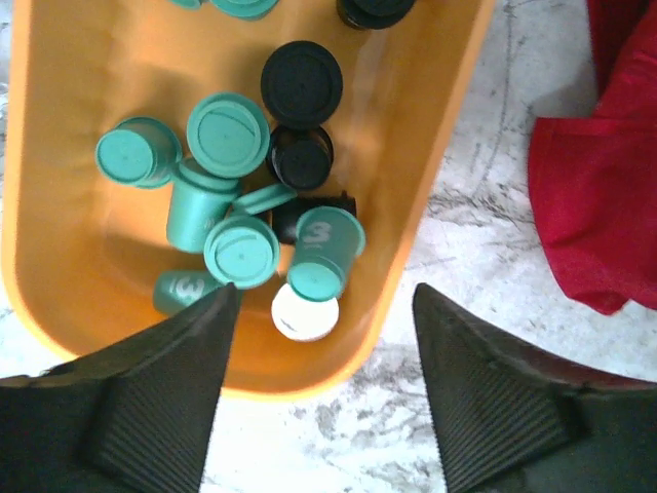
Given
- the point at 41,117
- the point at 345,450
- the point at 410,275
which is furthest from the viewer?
the point at 345,450

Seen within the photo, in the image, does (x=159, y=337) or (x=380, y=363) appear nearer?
(x=159, y=337)

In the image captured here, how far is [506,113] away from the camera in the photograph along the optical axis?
0.232 metres

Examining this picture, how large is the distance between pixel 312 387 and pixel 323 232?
7.5 centimetres

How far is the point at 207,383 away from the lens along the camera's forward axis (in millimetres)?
112

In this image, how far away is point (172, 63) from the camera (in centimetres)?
20.1

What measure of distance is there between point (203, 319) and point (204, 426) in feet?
0.097

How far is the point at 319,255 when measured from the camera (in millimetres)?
187

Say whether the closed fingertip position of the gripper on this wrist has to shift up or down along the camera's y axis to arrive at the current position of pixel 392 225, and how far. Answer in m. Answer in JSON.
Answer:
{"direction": "up", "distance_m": 0.029}

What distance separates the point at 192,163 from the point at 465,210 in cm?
15.9

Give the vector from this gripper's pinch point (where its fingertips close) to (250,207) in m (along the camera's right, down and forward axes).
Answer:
(-0.033, -0.038, 0.045)

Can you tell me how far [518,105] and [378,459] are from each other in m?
0.261

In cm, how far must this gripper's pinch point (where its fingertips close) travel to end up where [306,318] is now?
6.6

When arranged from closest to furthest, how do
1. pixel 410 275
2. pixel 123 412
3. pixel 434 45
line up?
pixel 123 412
pixel 434 45
pixel 410 275

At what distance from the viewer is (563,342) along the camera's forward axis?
286mm

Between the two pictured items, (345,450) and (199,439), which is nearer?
(199,439)

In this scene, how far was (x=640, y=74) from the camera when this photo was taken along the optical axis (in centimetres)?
20.8

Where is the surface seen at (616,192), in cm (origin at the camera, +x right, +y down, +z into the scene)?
(16.1, -3.2, 22.5)

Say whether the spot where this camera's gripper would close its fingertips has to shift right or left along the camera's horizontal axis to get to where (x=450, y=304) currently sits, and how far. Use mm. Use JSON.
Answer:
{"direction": "right", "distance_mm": 41}

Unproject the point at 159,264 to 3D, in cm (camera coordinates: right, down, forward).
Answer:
(-9.8, 0.9, 23.1)

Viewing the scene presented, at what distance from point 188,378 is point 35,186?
0.123m

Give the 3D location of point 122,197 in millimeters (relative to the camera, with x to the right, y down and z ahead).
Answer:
(-113, -28, 217)

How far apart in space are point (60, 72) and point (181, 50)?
0.060 metres

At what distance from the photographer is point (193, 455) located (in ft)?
0.332

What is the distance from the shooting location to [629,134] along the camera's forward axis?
221 mm

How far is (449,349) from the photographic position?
10.4cm

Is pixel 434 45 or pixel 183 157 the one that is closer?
pixel 434 45
